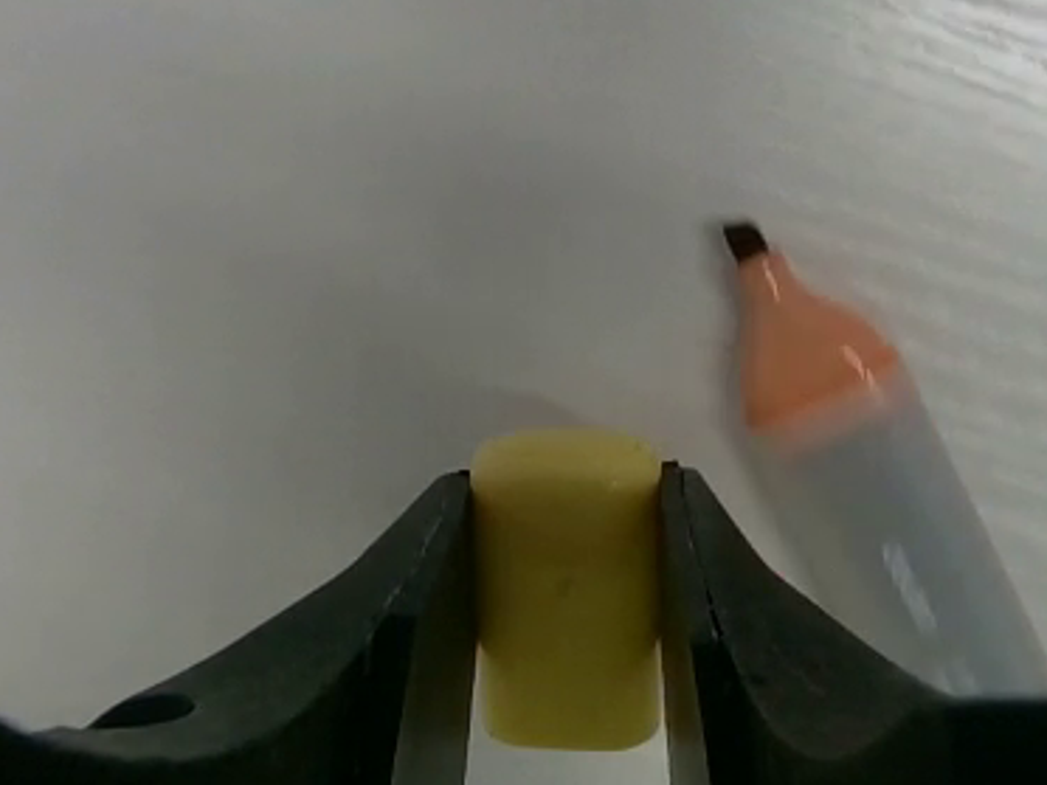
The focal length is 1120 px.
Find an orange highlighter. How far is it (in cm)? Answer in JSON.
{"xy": [876, 513], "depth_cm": 16.3}
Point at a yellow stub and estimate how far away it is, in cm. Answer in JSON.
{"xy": [564, 499], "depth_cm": 13.6}
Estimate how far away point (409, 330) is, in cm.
16.4
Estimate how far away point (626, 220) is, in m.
0.159
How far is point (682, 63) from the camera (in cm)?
15.4
